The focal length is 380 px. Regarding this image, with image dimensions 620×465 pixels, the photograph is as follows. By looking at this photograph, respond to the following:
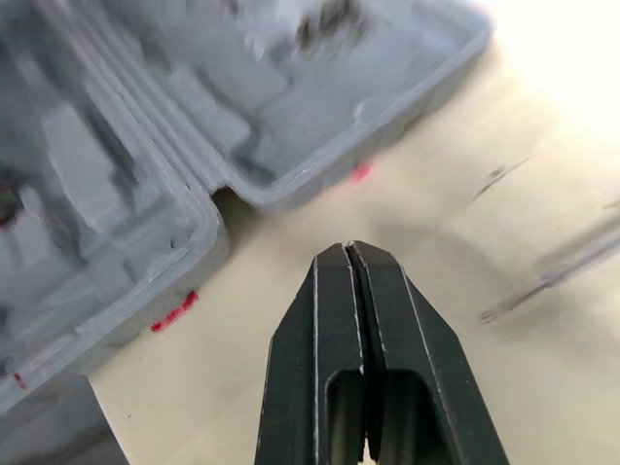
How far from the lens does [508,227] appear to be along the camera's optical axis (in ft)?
0.420

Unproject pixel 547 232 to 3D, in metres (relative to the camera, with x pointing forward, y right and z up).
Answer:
(0.125, 0.080, 0.000)

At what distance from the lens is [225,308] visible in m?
0.130

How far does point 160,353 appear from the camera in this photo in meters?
0.126

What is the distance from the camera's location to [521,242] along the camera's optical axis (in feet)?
0.411

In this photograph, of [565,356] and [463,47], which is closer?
[565,356]

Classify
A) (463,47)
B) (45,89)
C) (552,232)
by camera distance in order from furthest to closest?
(45,89), (463,47), (552,232)

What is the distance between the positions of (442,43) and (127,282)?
15.8 cm

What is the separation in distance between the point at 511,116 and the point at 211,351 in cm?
14.0

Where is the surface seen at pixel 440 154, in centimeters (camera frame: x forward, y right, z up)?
(14.3, 4.9, 3.0)

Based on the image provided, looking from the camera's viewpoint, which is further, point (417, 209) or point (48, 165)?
point (48, 165)

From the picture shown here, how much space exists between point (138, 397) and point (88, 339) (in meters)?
0.025

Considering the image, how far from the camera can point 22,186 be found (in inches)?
6.23

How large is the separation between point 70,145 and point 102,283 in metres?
0.061

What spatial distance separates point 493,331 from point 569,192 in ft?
0.187

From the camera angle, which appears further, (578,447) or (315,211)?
(315,211)

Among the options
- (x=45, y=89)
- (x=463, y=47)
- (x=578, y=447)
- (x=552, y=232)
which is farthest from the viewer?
(x=45, y=89)

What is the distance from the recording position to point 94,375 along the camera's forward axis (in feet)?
0.410

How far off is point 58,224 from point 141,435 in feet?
0.275

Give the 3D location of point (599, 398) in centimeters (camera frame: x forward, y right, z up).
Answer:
(10.4, 8.1, -4.7)

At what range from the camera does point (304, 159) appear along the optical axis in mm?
144

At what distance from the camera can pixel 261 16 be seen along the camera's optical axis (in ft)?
0.583

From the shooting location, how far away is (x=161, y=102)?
0.502ft
